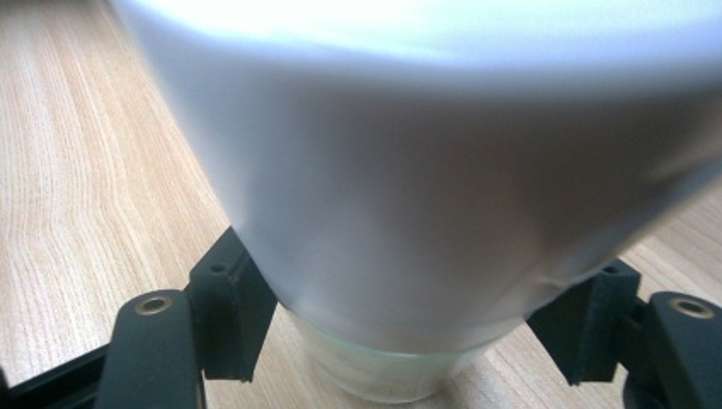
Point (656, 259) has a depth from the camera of 14.2 cm.
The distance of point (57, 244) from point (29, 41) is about 17.6 cm.
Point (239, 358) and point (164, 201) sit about 11.5 cm from each other.
